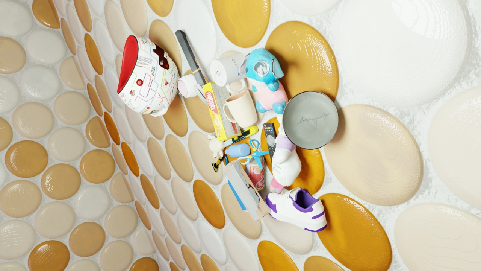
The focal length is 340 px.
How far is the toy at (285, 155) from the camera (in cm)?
102.6
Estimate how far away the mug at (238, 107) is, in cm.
113.8
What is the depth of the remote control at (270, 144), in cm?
112.5
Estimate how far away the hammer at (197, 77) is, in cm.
126.3
